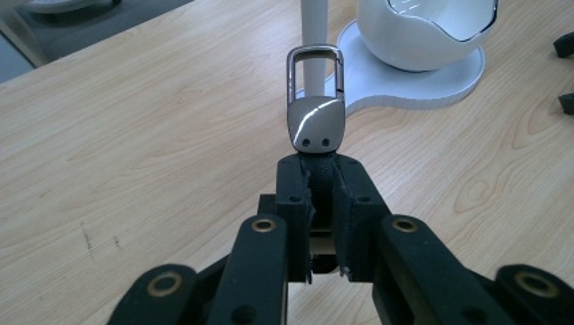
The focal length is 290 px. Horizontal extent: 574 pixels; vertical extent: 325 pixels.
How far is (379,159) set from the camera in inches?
11.04

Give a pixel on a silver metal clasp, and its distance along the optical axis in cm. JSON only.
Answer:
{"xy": [314, 122], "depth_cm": 10.9}

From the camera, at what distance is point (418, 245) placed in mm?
64

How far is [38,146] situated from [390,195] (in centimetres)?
36.4

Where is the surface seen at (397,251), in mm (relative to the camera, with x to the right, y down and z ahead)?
(24, 19, 63)

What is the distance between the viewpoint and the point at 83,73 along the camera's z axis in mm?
373

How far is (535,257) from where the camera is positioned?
0.735 ft

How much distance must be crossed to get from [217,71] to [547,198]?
35.9 cm

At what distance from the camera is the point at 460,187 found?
26.0cm

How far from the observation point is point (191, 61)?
0.38 metres

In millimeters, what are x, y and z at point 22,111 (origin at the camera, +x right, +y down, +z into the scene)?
(-309, -59, 341)

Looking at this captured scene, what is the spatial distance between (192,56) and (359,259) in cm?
37.0

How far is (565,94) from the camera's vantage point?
28.7cm

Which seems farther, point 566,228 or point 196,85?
point 196,85

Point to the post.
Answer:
(312,41)

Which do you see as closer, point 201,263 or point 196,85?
point 201,263

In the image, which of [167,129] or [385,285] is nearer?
[385,285]

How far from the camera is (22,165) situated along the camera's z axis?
0.30 metres

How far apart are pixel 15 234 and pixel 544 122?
20.19 inches
